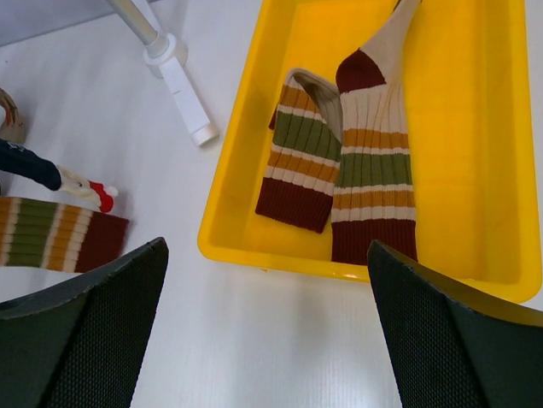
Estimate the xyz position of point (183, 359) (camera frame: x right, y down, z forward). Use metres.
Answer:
(-0.084, 0.148, 0.318)

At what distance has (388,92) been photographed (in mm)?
315

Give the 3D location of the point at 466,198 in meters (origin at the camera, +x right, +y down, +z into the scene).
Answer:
(0.170, -0.005, 0.288)

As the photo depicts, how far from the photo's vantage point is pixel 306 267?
0.251 metres

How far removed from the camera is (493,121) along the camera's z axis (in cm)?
28.0

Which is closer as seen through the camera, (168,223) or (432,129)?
(432,129)

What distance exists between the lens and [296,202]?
323 millimetres

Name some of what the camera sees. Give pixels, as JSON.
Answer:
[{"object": "yellow tray", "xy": [246, 247]}]

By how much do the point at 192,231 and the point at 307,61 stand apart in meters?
0.240

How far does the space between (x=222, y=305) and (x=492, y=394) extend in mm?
280

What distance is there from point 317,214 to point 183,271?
0.500 ft

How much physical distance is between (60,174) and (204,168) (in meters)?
0.146

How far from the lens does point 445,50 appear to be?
34.4 centimetres

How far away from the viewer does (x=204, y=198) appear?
14.85 inches

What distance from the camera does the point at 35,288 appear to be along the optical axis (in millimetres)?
409

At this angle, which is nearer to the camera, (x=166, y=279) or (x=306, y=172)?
(x=306, y=172)

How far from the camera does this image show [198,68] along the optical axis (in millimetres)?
458

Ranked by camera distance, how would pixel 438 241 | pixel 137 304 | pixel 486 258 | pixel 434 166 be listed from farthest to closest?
pixel 434 166, pixel 438 241, pixel 486 258, pixel 137 304
